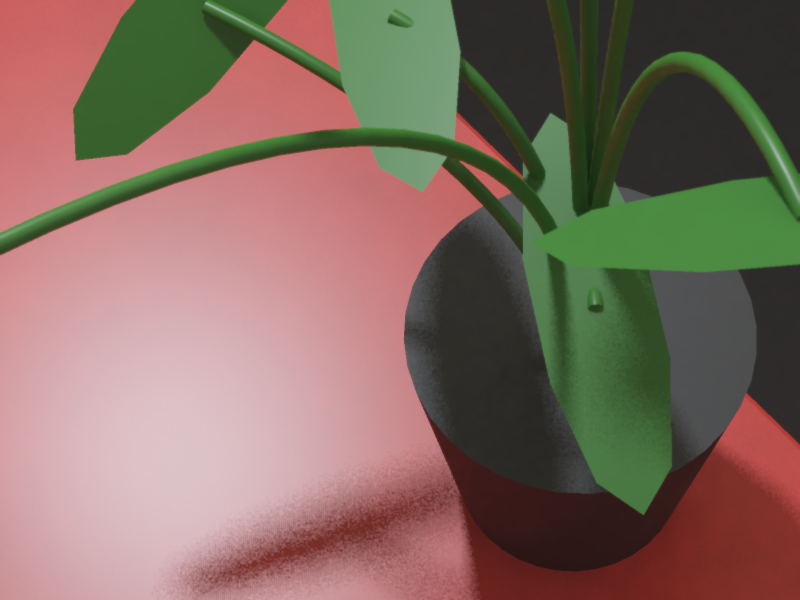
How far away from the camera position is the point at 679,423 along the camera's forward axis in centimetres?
71.1

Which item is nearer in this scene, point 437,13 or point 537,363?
point 437,13

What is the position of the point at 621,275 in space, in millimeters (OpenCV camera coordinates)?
(54, -6, 659)

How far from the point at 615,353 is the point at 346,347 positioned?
0.593 ft

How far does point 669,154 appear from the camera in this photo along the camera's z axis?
1884 mm

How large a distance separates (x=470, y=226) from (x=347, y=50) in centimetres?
10.3

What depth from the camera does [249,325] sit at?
82.4 centimetres

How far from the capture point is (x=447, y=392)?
2.353 feet

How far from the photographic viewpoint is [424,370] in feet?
2.36

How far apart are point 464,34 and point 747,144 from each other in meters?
0.22

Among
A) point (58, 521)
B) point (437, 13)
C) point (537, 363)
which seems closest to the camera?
point (437, 13)

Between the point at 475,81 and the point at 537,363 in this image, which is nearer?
the point at 475,81

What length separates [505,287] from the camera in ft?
2.40

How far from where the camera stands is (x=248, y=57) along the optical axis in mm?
871

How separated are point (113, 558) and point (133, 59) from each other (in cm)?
16.7

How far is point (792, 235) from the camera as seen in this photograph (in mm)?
481

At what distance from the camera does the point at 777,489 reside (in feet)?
2.61

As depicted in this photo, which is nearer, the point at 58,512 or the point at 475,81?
the point at 475,81

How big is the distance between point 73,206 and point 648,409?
7.24 inches

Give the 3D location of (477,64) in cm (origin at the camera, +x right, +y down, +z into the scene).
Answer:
(5.5, -16.7, 192.4)

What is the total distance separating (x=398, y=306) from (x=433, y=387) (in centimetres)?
11.1

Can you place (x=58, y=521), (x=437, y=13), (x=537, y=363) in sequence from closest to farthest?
1. (x=437, y=13)
2. (x=537, y=363)
3. (x=58, y=521)

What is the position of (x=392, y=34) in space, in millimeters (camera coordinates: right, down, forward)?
(-2, -64, 650)
